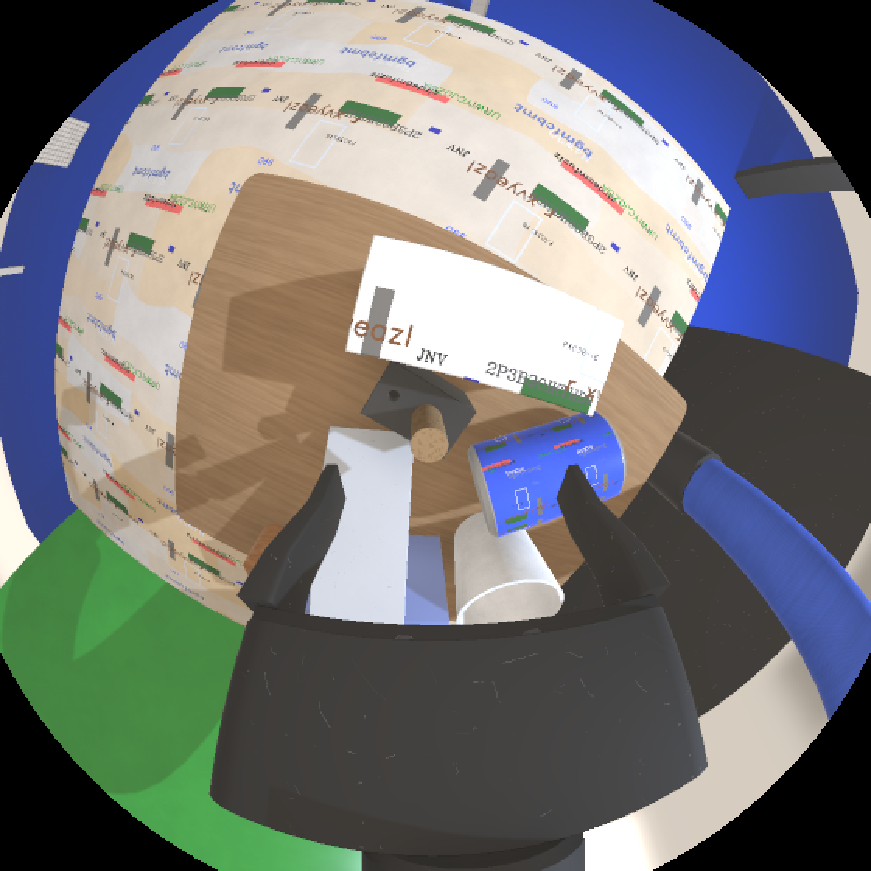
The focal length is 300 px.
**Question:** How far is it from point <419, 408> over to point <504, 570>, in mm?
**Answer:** 130

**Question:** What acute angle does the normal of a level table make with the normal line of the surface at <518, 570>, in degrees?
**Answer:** 85

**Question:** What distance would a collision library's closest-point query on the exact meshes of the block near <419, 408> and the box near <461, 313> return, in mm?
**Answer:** 5

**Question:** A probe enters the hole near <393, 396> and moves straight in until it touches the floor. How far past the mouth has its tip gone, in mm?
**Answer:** 9

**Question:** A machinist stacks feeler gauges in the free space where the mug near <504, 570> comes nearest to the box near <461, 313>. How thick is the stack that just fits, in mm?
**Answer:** 118

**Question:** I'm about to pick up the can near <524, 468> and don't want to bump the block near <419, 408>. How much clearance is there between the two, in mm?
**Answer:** 20

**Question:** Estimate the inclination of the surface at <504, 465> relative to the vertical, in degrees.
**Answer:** 35

